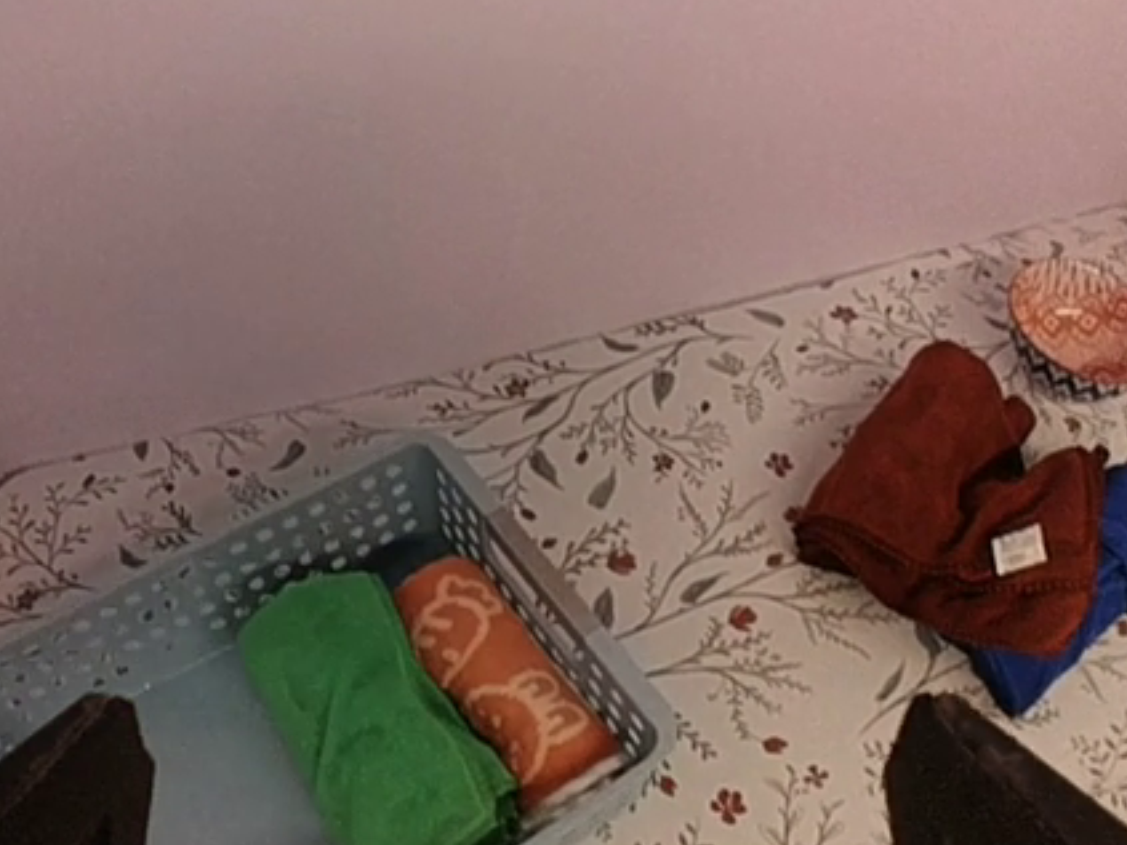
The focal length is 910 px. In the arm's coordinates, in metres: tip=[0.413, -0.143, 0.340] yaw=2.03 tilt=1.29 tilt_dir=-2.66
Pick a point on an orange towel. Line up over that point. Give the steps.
Orange towel: at (478, 649)
Spot straight below the gripper: below the picture
Offset right in the picture ≈ -0.033 m
Offset up in the picture ≈ 0.149 m
Picture right, in the arm's axes = (cos(yaw), sin(yaw)) = (cos(2.03), sin(2.03)) = (-0.443, 0.896)
Picture up, in the arm's axes = (-sin(yaw), cos(yaw)) = (-0.896, -0.443)
Move = offset right × picture right + offset up × picture up = -0.033 × (-0.443, 0.896) + 0.149 × (-0.896, -0.443) = (-0.119, -0.096) m
Target = tip + move = (0.413, -0.143) + (-0.119, -0.096) = (0.294, -0.239) m
Distance to move = √((-0.119)² + (-0.096)²) = 0.153 m
Lined up already (within 0.02 m)? 0.153 ≥ 0.02, so no
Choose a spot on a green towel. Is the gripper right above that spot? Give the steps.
Green towel: at (411, 795)
Spot straight below the gripper: below the picture
Offset right in the picture ≈ -0.058 m
Offset up in the picture ≈ 0.078 m
Picture right, in the arm's axes = (cos(yaw), sin(yaw)) = (cos(2.03), sin(2.03)) = (-0.443, 0.896)
Picture up, in the arm's axes = (-sin(yaw), cos(yaw)) = (-0.896, -0.443)
Move = offset right × picture right + offset up × picture up = -0.058 × (-0.443, 0.896) + 0.078 × (-0.896, -0.443) = (-0.044, -0.087) m
Target = tip + move = (0.413, -0.143) + (-0.044, -0.087) = (0.369, -0.230) m
Distance to move = √((-0.044)² + (-0.087)²) = 0.097 m
Lined up (within 0.02 m)? 0.097 ≥ 0.02, so no
